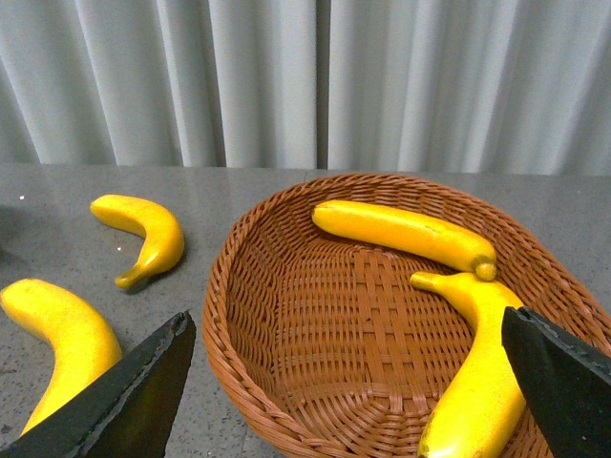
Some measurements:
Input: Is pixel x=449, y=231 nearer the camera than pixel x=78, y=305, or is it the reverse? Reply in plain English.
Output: Between pixel x=78, y=305 and pixel x=449, y=231, the nearer to the camera turns out to be pixel x=78, y=305.
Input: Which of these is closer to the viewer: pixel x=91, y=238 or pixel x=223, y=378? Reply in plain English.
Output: Between pixel x=91, y=238 and pixel x=223, y=378, the one more in the foreground is pixel x=223, y=378.
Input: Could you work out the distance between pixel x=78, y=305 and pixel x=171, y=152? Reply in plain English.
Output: The segment joining pixel x=78, y=305 and pixel x=171, y=152 has a length of 18 inches.
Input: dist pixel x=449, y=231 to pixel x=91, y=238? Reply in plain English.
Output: The vector from pixel x=449, y=231 to pixel x=91, y=238 has a length of 15 inches.
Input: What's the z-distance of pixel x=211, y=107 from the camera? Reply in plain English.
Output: In this image, the depth of pixel x=211, y=107 is roughly 25 inches.
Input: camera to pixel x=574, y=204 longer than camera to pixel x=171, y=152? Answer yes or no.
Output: no
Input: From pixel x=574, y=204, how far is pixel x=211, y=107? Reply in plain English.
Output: The real-world distance between pixel x=574, y=204 and pixel x=211, y=107 is approximately 22 inches.
